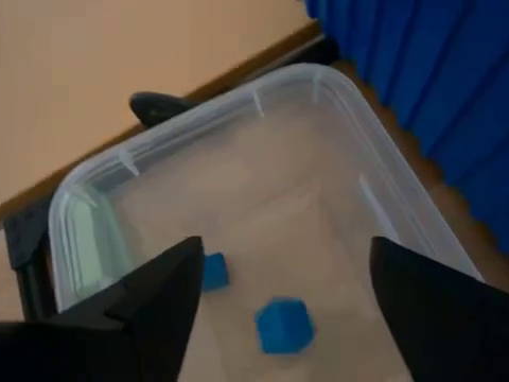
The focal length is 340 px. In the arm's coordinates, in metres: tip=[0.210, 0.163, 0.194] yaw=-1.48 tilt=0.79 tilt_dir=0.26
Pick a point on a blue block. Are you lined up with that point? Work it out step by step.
Blue block: pixel (282, 318)
Spot straight below the gripper: (310, 312)
Gap right in the image ≈ -0.022 m
Gap up in the image ≈ -0.006 m
Image right, in the arm's axes = (cos(yaw), sin(yaw)) = (cos(-1.48), sin(-1.48)) = (0.091, -0.996)
Image up, in the arm's axes = (-sin(yaw), cos(yaw)) = (0.996, 0.091)
Move = gap right * image right + gap up * image up = -0.022 * (0.091, -0.996) + (-0.006) * (0.996, 0.091) = (-0.008, 0.021) m
Goal = tip + move = (0.210, 0.163) + (-0.008, 0.021) = (0.202, 0.184) m
Distance to move = sqrt((-0.008)^2 + 0.021^2) = 0.022 m
Lined up (within 0.02 m)? 0.022 >= 0.02, so no
